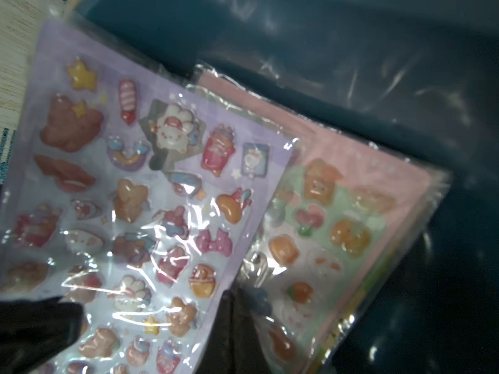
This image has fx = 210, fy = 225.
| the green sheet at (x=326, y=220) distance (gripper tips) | 5 cm. |
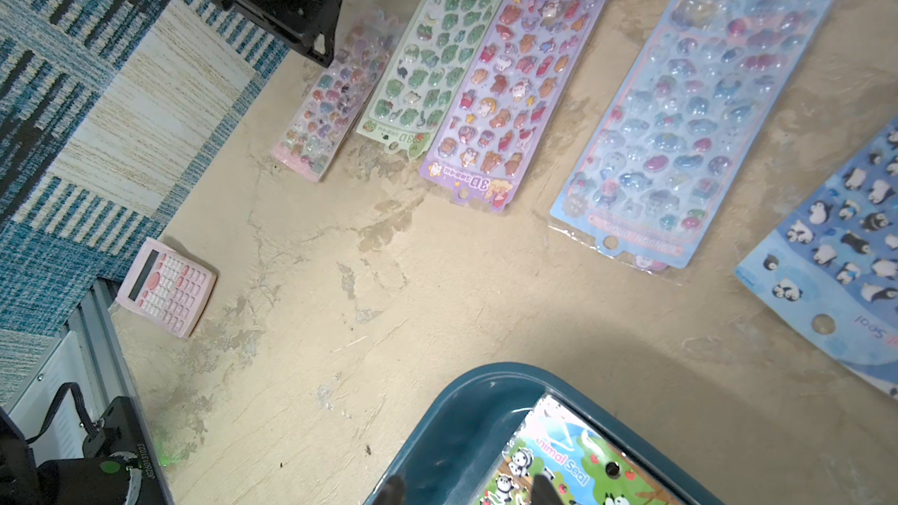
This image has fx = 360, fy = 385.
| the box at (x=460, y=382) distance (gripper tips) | 10 cm. |
